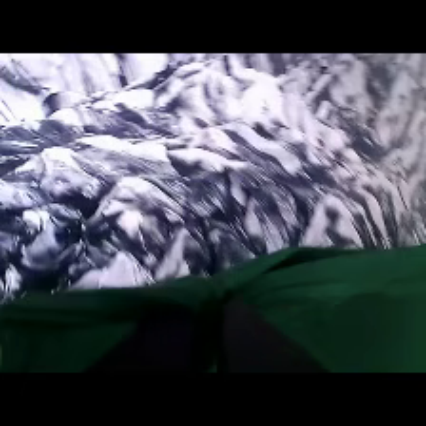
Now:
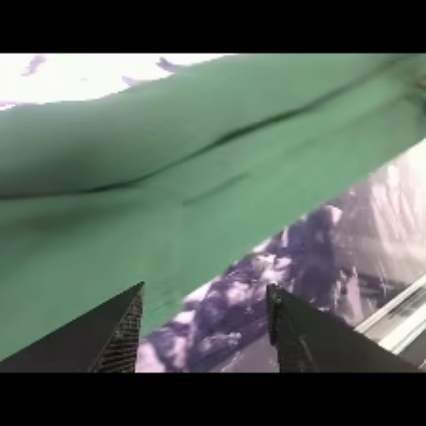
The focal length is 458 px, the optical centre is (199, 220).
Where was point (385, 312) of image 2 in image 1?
out of view
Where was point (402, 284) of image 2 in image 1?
out of view
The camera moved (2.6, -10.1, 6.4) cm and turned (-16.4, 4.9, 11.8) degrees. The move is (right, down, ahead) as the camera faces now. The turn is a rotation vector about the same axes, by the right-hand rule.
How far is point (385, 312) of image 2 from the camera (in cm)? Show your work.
Same point in image 1: out of view, so can't triangulate
Depth by eye ≈ 61.1 cm
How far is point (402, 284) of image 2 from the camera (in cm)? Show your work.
Same point in image 1: out of view, so can't triangulate
Depth by eye ≈ 63.4 cm
